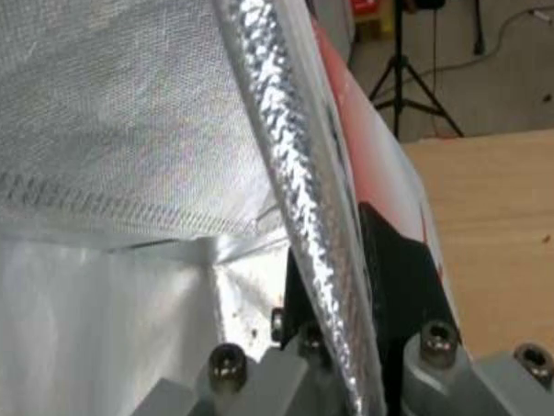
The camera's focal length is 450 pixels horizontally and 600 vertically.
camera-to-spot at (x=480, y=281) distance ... 0.51 meters.
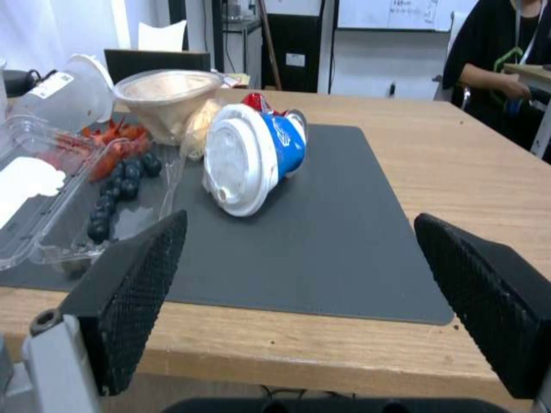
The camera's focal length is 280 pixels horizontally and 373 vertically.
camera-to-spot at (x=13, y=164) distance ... 0.30 meters.
